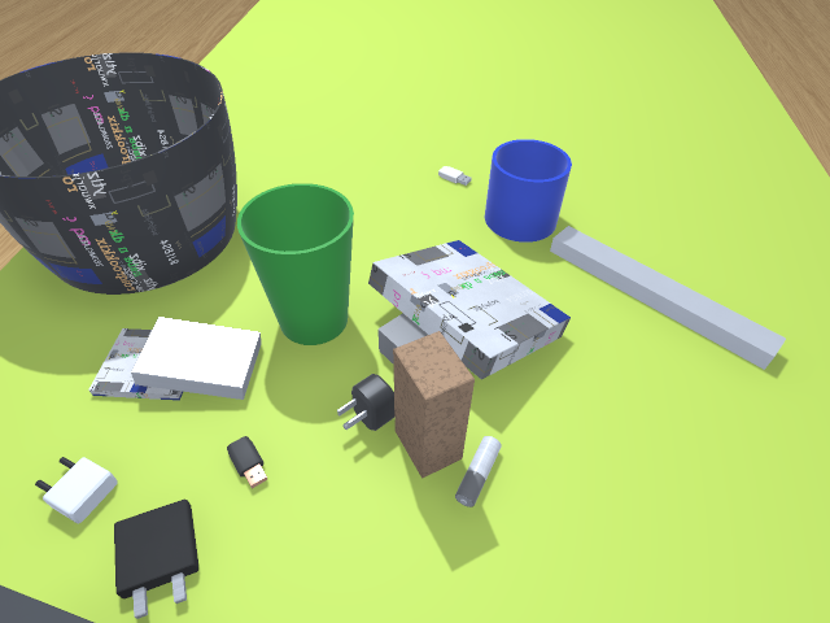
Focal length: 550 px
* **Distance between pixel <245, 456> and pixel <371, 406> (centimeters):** 9cm
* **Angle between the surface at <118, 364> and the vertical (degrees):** 90 deg
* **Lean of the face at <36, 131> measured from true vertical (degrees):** 5 deg
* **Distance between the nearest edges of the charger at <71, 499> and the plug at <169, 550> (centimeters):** 3cm
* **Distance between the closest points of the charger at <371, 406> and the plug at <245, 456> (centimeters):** 6cm
